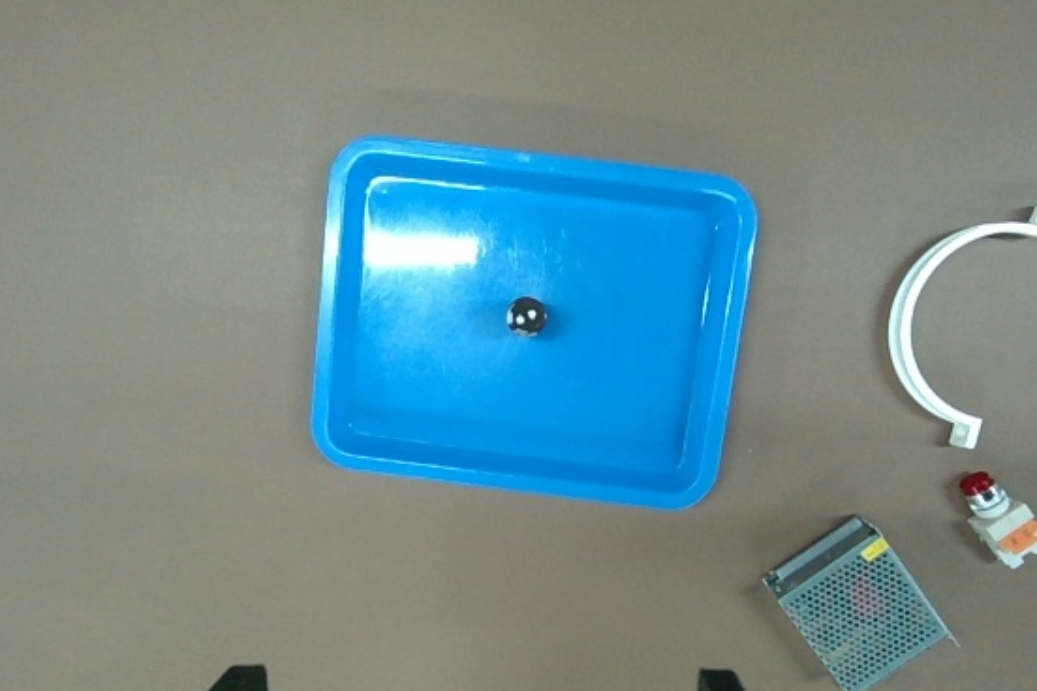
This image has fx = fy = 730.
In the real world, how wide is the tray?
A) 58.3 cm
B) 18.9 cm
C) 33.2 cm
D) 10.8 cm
C
